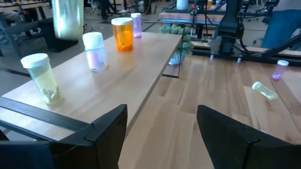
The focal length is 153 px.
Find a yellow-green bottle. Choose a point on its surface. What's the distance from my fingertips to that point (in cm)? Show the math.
Where the fingertips would meet: pixel (165, 112), depth ≈ 11.0 cm
Yellow-green bottle: pixel (44, 77), depth ≈ 18.5 cm
Forward = object depth - fingertip depth = 18.5 - 11.0 = 7.5 cm
Right of the fingertips ≈ -14.2 cm
Down from the fingertips ≈ -2.9 cm
Distance = √(forward² + right² + down²) = √(7.5² + (-14.2)² + (-2.9)²) = 16.3 cm
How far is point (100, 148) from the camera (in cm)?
6.0
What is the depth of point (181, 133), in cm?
33.6
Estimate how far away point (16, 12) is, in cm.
296.7
